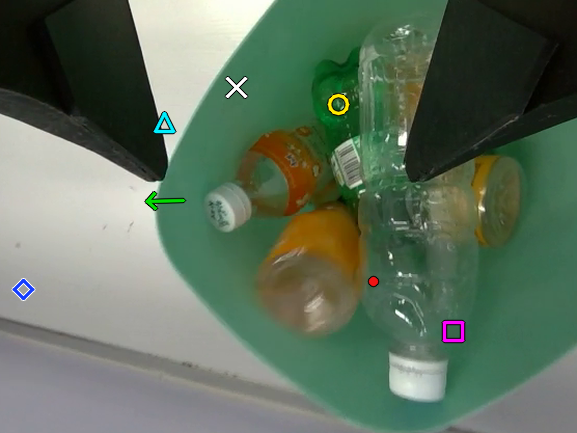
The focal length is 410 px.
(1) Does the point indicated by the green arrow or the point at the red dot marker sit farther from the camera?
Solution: point indicated by the green arrow
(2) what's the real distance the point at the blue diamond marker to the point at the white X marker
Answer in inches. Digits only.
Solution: 23.9
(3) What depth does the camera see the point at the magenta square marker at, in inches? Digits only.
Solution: 8.8
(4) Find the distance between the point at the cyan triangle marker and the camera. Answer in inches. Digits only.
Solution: 19.8
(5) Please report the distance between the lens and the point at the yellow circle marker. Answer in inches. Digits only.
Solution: 11.1
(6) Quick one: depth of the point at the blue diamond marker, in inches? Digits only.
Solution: 25.0
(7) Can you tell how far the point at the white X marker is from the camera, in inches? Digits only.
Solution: 8.8
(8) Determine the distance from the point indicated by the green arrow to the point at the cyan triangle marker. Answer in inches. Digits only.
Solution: 4.2
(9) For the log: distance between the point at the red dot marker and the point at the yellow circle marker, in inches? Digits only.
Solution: 4.9
